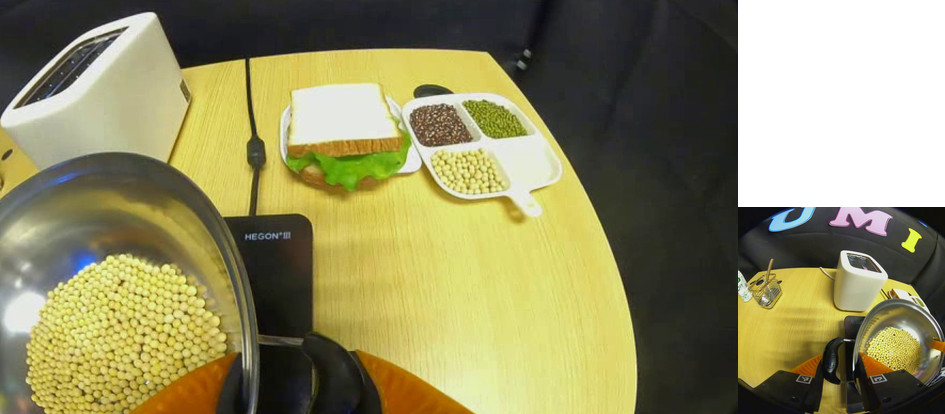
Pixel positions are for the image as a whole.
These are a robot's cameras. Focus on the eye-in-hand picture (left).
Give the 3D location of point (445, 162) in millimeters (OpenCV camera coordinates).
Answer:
(75, -47, 326)

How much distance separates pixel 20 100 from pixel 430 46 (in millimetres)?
736

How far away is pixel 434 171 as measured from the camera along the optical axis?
1.046 ft

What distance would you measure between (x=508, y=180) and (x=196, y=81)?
0.46 metres

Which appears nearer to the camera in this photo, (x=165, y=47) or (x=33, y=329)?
(x=33, y=329)

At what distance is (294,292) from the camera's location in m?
0.21

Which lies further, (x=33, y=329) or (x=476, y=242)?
(x=476, y=242)

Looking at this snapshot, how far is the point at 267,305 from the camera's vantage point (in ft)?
0.67

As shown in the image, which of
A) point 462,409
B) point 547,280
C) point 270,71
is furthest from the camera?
point 270,71

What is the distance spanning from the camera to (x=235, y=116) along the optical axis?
39.7 cm

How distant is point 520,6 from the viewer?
60.9cm

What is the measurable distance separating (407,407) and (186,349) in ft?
0.43

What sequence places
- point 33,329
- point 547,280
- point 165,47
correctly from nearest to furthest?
point 33,329 → point 547,280 → point 165,47

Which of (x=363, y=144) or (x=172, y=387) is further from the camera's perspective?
(x=363, y=144)

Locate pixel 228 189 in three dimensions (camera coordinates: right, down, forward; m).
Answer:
(-0.139, -0.020, 0.326)

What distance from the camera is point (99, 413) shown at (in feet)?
0.40

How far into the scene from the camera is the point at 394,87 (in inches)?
16.96

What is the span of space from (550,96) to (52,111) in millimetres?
944

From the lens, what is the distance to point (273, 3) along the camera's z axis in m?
0.52

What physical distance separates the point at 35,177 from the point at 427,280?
30.3 cm

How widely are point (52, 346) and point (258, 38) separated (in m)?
0.65

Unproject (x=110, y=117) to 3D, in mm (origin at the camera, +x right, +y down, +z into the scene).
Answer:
(-215, -90, 225)

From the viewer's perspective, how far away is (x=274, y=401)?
0.545ft
